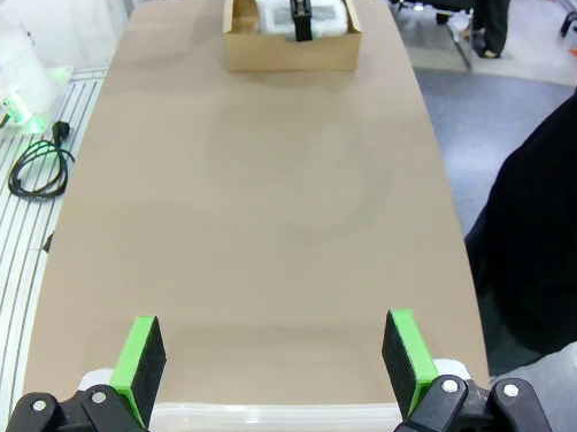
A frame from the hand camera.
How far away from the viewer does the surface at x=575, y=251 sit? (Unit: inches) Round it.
20 inches.
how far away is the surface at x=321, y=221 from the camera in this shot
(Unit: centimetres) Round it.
58 centimetres.
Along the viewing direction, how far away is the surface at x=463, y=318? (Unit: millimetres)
504 millimetres.
